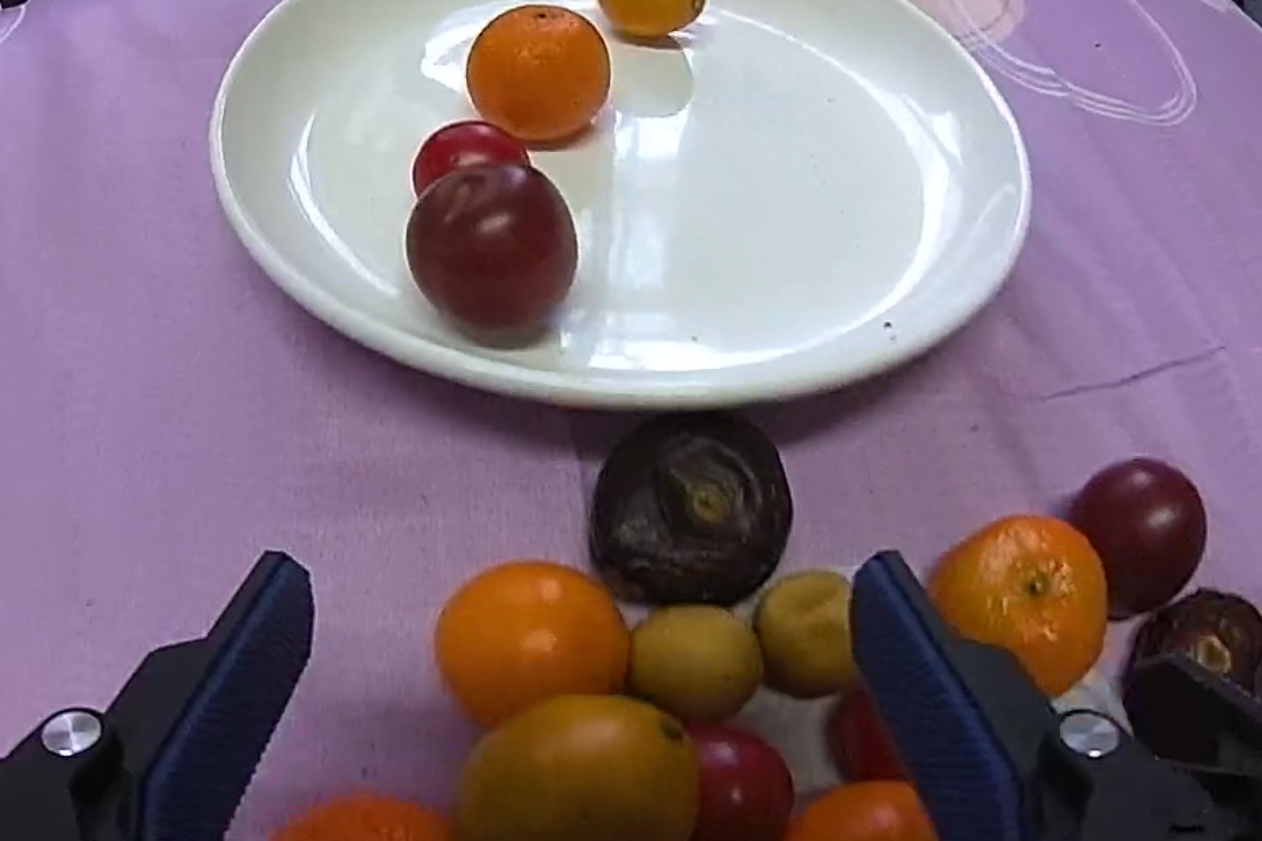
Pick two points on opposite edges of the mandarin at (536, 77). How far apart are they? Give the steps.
Real size: about 4.5 cm
Edge pixels: (465, 77), (612, 77)
Size in the image = 612 - 465 = 147 px
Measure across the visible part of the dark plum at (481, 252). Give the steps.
Real size: about 4.0 cm
Edge pixels: (405, 252), (578, 252)
Size in the image = 578 - 405 = 173 px
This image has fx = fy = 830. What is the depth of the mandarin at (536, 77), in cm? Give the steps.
Distance = focal length * real size / size in the image = 830 * 4.5 / 147 = 25.4 cm
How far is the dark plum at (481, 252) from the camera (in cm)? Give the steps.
Distance = focal length * real size / size in the image = 830 * 4.0 / 173 = 19.2 cm
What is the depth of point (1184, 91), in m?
0.323
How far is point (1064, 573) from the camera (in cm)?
15.0
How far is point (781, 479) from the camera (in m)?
0.176
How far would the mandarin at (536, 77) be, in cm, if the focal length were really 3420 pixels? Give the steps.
Distance = focal length * real size / size in the image = 3420 * 4.5 / 147 = 104.7 cm
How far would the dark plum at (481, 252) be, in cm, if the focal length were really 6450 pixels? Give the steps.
Distance = focal length * real size / size in the image = 6450 * 4.0 / 173 = 149.1 cm
